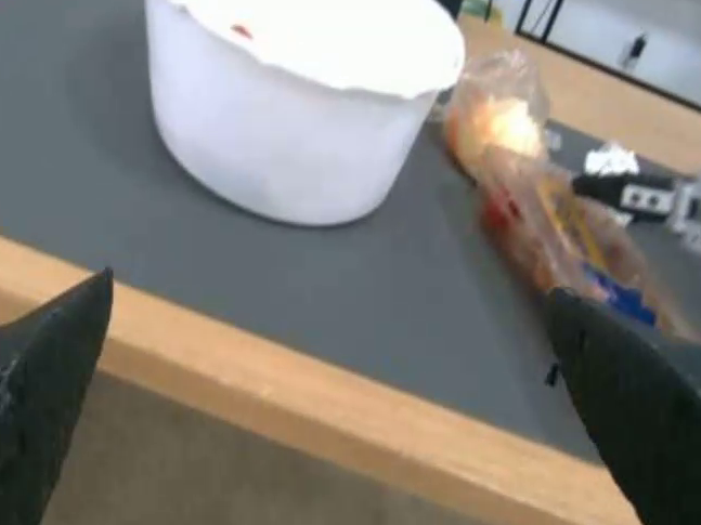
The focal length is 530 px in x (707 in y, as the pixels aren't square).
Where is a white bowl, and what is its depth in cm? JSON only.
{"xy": [242, 80], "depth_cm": 28.2}
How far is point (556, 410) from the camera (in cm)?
30.8
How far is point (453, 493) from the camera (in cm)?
27.4
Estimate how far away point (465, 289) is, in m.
0.356
